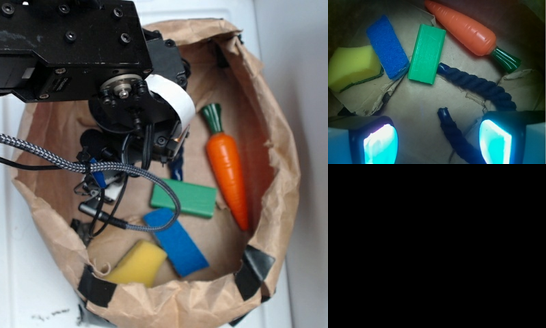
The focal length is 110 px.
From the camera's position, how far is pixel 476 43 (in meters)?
0.114

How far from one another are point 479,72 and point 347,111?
16.7 centimetres

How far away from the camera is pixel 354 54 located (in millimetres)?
112

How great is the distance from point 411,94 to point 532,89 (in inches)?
5.73

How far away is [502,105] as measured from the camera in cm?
11.5

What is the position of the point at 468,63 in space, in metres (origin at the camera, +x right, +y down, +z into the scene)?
(0.045, -0.024, 0.138)

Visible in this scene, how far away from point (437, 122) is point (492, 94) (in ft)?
0.226

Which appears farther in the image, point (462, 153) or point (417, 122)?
point (417, 122)

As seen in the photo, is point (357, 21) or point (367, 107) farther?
point (357, 21)

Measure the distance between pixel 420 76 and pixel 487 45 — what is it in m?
0.075

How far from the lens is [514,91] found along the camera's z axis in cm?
12.6

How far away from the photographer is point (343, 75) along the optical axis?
11.0cm

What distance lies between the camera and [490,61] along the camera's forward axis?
136 millimetres

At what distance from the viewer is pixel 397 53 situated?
0.370ft

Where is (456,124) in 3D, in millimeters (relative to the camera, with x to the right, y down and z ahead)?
(27, 44, 123)

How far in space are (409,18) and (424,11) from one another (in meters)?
0.021

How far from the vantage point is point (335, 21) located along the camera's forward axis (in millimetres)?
128

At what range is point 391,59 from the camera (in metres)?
0.112

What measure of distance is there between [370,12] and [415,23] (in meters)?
0.068

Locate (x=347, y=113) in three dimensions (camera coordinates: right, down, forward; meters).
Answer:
(-0.102, 0.036, 0.129)
